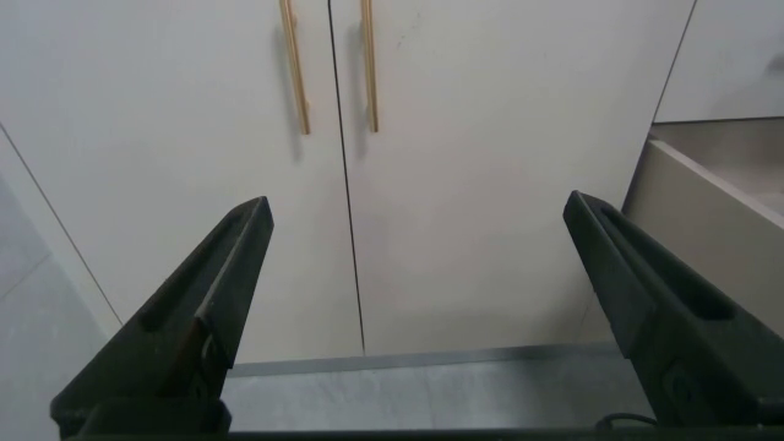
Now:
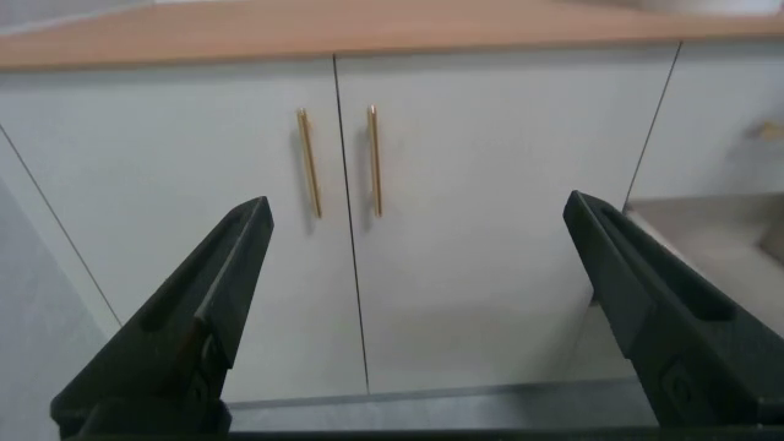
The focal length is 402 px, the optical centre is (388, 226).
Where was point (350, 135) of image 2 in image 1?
[342, 34]
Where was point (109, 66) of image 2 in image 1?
out of view
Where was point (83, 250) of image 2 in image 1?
[43, 176]
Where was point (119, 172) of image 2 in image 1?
[79, 76]
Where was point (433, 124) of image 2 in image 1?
[435, 22]
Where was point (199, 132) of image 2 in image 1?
[168, 27]
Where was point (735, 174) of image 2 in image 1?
[773, 97]
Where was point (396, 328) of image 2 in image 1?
[394, 278]
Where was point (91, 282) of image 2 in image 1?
[54, 216]
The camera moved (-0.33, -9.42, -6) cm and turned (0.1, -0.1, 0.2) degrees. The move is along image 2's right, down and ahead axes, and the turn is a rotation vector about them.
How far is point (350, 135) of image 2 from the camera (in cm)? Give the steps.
Match in image 1: (342, 34)
Lens distortion: small
Without the rotation = (342, 34) rotated by (-0.1, 0.1, -0.2) degrees = (342, 35)
Shift in y = 35 - 135 = -100 px
Pixels from centre = 35 - 226 = -191 px
Depth = (focal length * move down - pixels from centre * move ahead) / shift = (402 * (-9.42) - (-191) * (-6)) / (-100) = (-3786.84 - 1146) / (-100) = -4932.84 / (-100) = 49.3 cm
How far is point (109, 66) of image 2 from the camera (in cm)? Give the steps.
Match in image 1: out of view, so can't triangulate
Depth by eye: about 42.5 cm
